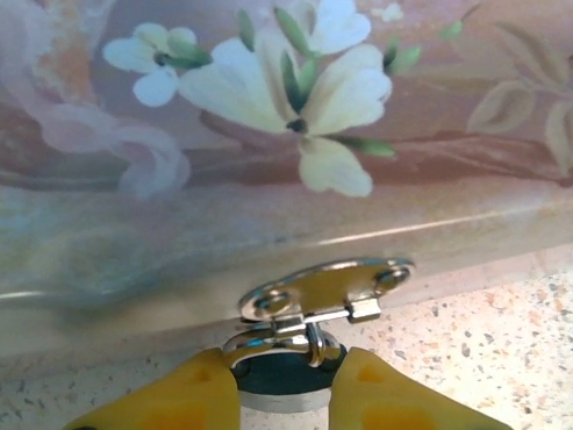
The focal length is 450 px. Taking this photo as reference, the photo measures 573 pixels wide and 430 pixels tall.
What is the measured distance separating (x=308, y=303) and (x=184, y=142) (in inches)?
1.24

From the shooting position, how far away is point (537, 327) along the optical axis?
0.527ft

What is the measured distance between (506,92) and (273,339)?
5.1 cm

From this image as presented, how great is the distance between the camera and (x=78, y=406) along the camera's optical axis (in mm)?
132

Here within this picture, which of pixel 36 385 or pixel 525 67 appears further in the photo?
pixel 36 385

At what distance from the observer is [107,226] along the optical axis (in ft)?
0.164

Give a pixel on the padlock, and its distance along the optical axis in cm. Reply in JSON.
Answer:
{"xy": [281, 382], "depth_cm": 8.6}

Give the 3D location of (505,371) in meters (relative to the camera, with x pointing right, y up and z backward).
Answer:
(0.074, -0.053, -0.154)

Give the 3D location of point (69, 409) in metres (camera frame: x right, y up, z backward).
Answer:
(-0.064, -0.058, -0.132)

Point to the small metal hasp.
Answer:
[326, 285]

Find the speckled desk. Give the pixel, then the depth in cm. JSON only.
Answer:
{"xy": [559, 332], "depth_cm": 16.1}

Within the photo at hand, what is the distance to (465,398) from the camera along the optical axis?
0.150 m

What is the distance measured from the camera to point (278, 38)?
0.196 feet

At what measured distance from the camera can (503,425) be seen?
6.4 centimetres

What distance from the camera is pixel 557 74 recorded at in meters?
0.064

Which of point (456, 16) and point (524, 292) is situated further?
point (524, 292)

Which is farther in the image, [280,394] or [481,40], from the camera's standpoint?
[280,394]

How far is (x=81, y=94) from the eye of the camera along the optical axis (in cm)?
5.4

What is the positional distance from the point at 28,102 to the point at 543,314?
17.1 cm
